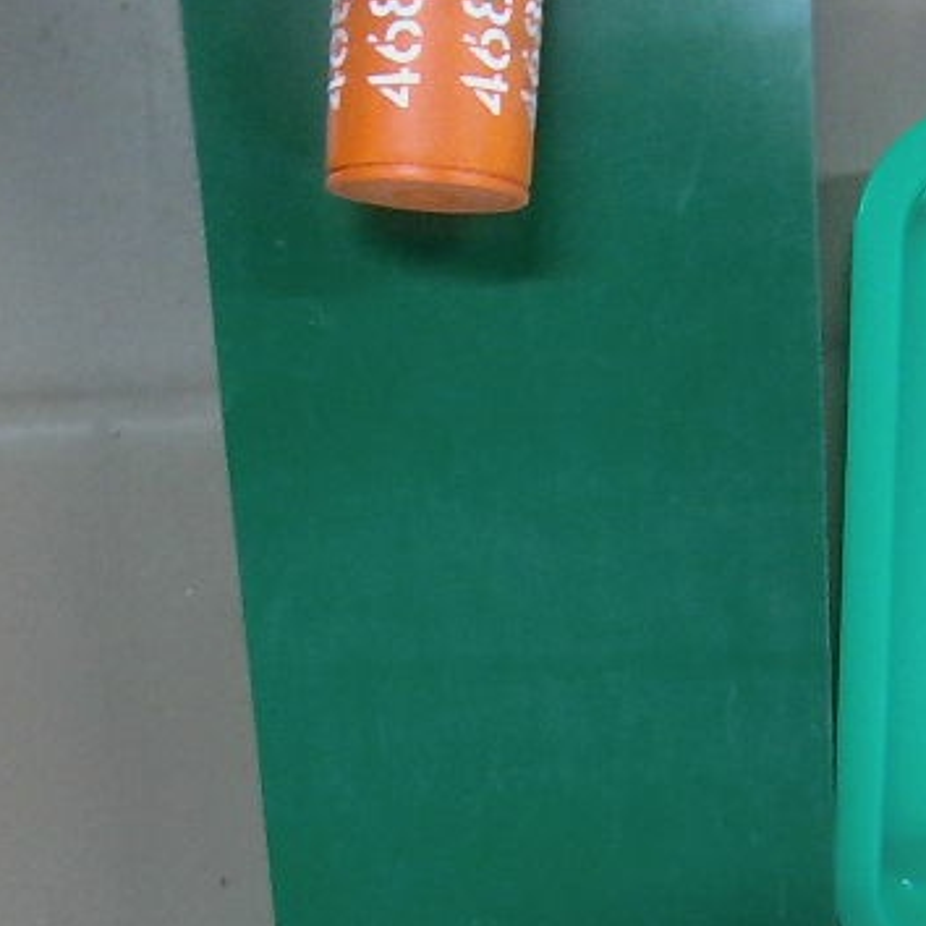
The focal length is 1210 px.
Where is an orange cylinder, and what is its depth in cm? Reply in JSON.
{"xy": [432, 24], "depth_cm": 24.7}
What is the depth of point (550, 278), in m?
0.29
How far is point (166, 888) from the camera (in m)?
0.39
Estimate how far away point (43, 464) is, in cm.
36.7
